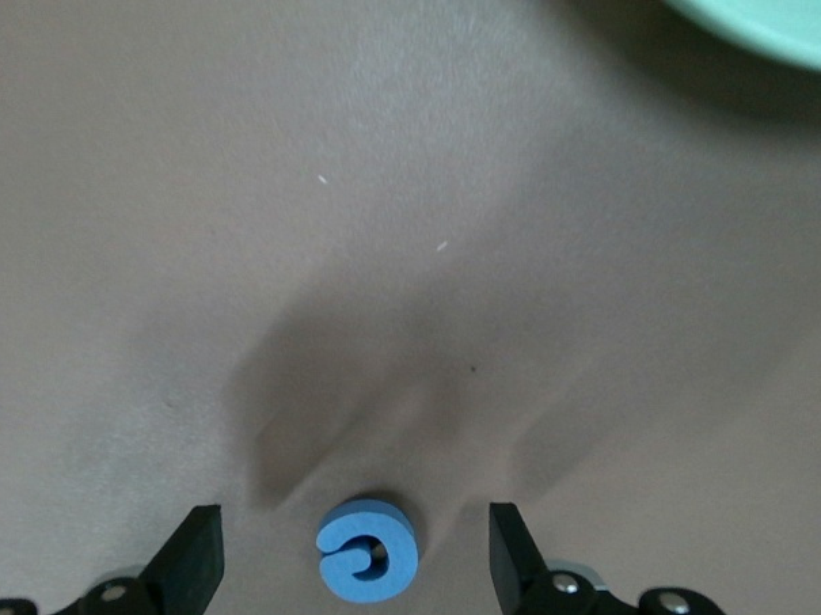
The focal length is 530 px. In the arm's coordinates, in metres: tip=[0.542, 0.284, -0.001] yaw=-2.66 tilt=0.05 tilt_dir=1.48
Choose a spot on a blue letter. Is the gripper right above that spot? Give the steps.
Blue letter: at (369, 550)
Spot straight below the gripper: (355, 519)
Error right in the image ≈ 0.005 m
Error up in the image ≈ -0.008 m
Image right, in the arm's axes = (cos(yaw), sin(yaw)) = (cos(-2.66), sin(-2.66)) = (-0.886, -0.463)
Image up, in the arm's axes = (-sin(yaw), cos(yaw)) = (0.463, -0.886)
Move = error right × image right + error up × image up = 0.005 × (-0.886, -0.463) + (-0.008) × (0.463, -0.886) = (-0.008, 0.005) m
Target = tip + move = (0.542, 0.284) + (-0.008, 0.005) = (0.534, 0.289) m
Distance to move = √((-0.008)² + 0.005²) = 0.009 m
Lined up (within 0.02 m)? 0.009 < 0.02, so yes
